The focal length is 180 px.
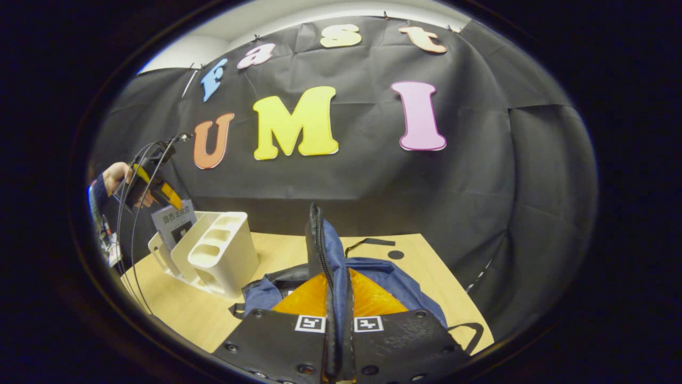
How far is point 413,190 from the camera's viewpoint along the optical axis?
0.565 meters

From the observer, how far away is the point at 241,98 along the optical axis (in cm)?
56.5

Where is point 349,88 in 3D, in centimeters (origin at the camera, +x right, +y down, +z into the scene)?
(4.3, -49.0, 49.5)

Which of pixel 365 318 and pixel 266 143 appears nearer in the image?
pixel 365 318

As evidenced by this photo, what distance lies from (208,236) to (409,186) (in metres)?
0.650

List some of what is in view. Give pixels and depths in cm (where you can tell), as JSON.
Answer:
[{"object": "bag", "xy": [394, 277]}, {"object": "book", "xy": [175, 223]}, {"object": "table", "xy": [277, 250], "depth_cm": 59.8}, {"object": "black strap", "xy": [384, 242], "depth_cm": 62.7}, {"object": "bookshelf", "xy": [218, 256], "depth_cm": 29.5}]

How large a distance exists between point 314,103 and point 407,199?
51.9 centimetres

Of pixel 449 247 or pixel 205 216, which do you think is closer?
pixel 205 216

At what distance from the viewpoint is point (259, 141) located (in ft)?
1.998

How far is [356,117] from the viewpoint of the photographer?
521mm

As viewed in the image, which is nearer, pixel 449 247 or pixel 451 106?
pixel 451 106

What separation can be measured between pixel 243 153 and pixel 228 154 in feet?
0.307

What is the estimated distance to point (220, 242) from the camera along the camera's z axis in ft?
1.310

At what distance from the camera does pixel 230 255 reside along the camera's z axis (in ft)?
1.115

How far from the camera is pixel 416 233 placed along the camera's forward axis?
64.7cm

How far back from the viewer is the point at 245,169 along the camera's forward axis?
2.134 feet

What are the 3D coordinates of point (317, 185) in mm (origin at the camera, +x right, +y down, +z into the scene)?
(-70, -93, 613)

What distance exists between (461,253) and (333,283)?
0.724 m
